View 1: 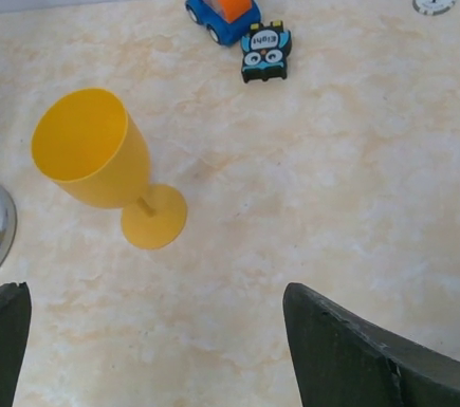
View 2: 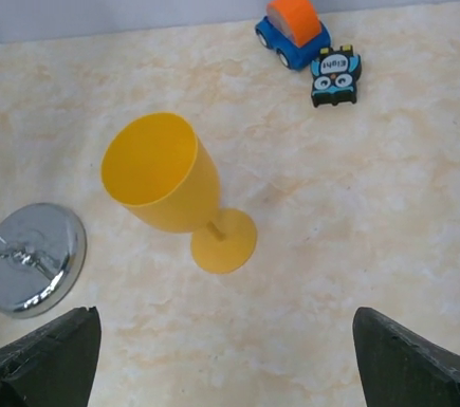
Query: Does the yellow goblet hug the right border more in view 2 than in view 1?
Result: yes
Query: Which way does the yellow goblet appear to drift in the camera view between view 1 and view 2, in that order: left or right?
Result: right
